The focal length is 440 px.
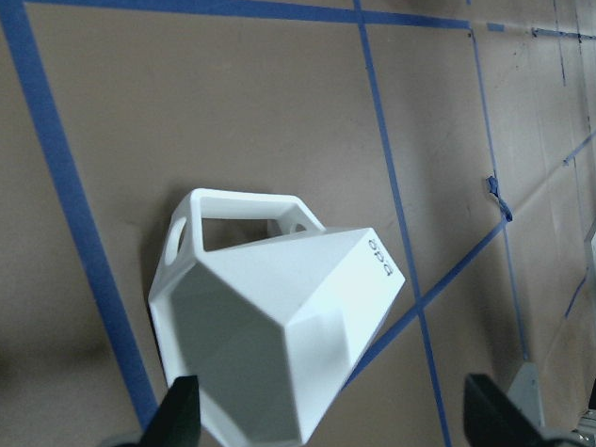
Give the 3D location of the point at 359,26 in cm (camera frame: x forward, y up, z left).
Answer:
(32.6, 14.8, -4.6)

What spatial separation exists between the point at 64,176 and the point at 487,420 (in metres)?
0.168

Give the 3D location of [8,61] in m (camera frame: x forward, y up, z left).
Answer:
(0.155, 0.058, 0.104)

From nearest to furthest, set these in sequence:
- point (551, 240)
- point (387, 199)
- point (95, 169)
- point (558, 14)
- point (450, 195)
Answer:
point (95, 169) < point (387, 199) < point (450, 195) < point (551, 240) < point (558, 14)

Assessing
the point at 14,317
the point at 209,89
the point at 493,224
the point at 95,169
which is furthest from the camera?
the point at 493,224

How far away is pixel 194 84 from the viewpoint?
0.214 meters

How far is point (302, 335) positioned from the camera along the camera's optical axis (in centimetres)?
15.1

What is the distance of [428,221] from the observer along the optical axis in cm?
39.3

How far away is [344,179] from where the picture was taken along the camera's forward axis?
0.301m

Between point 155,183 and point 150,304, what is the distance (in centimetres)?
5.4

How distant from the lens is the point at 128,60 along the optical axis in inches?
7.45

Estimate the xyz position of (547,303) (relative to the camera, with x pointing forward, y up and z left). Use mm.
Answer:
(680, -126, -392)

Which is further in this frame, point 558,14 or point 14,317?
point 558,14

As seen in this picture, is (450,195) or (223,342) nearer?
(223,342)

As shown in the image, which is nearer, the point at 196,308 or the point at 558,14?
the point at 196,308

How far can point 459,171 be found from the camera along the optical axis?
448mm

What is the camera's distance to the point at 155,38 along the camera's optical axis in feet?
0.655

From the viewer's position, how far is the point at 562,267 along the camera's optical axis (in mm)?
769

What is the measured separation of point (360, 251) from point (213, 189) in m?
0.079

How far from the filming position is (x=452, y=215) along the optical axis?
1.412ft

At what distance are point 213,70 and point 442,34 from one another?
30.7cm

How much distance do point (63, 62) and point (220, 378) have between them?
138 millimetres

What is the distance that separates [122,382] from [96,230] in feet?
0.209
